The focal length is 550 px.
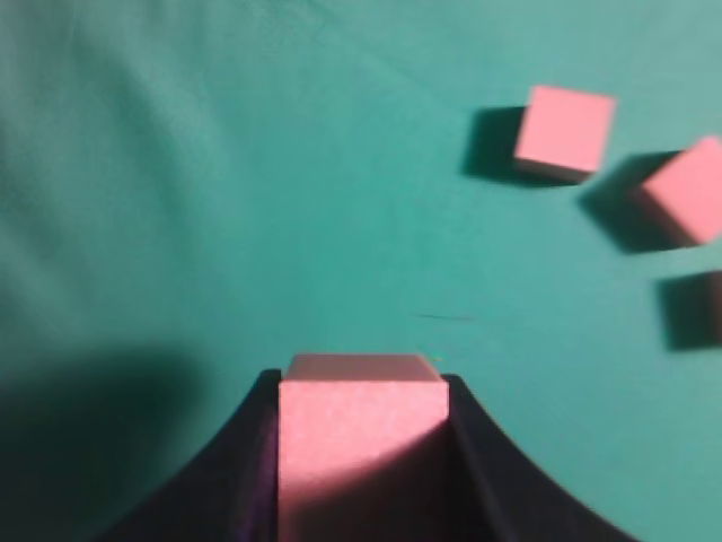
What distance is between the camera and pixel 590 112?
0.22 metres

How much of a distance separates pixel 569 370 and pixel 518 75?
0.13m

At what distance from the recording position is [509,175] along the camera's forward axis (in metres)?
0.25

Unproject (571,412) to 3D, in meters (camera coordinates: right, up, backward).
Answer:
(0.090, -0.070, -0.242)

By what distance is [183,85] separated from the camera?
293 mm

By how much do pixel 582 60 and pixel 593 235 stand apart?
7.8 centimetres

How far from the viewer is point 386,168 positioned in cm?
26.5

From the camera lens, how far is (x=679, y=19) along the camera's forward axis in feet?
0.79

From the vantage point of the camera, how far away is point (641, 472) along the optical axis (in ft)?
0.77

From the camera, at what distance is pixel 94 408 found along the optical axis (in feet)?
0.96

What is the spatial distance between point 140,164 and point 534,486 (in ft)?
0.89

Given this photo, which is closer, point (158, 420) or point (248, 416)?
point (248, 416)

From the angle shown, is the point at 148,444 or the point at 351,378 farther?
the point at 148,444

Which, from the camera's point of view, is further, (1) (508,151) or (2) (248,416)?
(1) (508,151)

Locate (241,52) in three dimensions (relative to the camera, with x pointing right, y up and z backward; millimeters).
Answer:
(-62, 102, -286)

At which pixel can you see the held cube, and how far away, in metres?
(363,463), 0.098 metres

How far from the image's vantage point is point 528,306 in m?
0.25

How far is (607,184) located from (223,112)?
0.617ft
